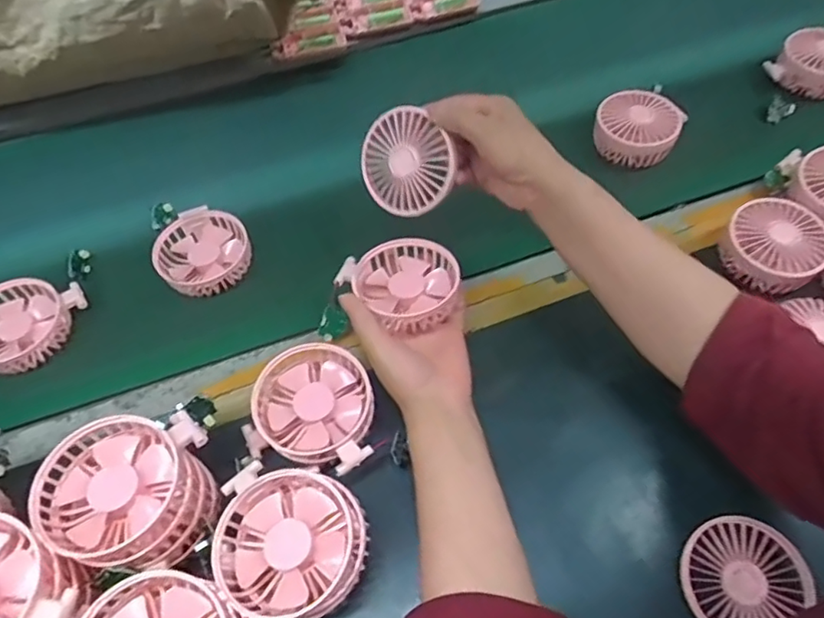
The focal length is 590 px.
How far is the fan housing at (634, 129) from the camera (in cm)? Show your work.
Opposite edges: (594, 121), (686, 121)
Real size ≈ 10.2 cm
Size in the image = 686 - 594 = 92 px
Distance from the camera = focal length * real size / size in the image = 590 * 10.2 / 92 = 65.4 cm
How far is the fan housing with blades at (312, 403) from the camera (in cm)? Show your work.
Opposite edges: (250, 403), (374, 403)
Real size ≈ 9.9 cm
Size in the image = 374 - 250 = 124 px
Distance from the camera = focal length * real size / size in the image = 590 * 9.9 / 124 = 47.1 cm
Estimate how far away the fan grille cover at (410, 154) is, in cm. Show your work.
Opposite edges: (410, 105), (410, 217)
Real size ≈ 9.5 cm
Size in the image = 217 - 105 = 112 px
Distance from the camera = focal length * real size / size in the image = 590 * 9.5 / 112 = 50.0 cm
